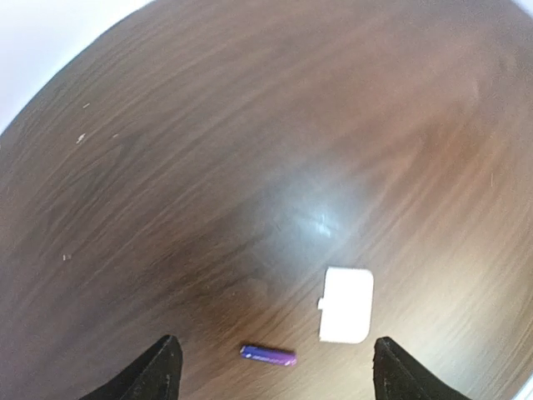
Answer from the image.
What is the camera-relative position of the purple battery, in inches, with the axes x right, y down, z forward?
(0.0, 4.6, 7.9)
